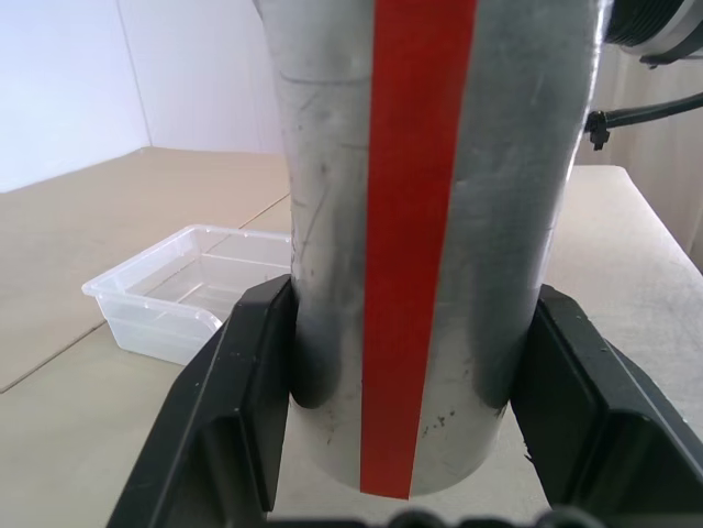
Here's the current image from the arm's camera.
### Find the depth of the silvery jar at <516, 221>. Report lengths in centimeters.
6.1 cm

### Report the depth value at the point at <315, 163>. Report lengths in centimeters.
6.2 cm

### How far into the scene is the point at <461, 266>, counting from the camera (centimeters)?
6.2 cm

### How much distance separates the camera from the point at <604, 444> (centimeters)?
6.2 cm

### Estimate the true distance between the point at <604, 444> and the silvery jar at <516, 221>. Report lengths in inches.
1.4 in

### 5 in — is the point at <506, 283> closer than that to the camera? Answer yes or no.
yes

